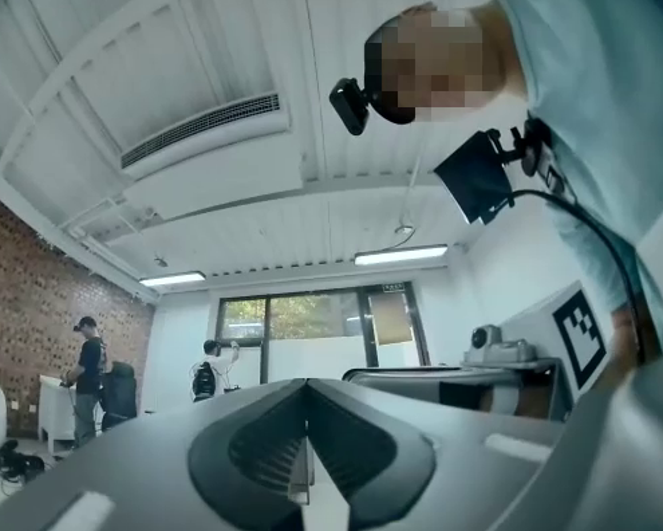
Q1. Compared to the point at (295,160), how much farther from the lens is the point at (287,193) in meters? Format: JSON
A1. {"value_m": 0.47}

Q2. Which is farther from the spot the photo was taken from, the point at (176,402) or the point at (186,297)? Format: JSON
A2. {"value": "point at (186,297)"}

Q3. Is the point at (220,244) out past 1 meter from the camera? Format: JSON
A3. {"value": true}

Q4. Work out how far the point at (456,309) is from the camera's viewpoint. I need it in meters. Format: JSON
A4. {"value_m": 3.15}

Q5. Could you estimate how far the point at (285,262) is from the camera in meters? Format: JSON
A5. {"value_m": 3.29}

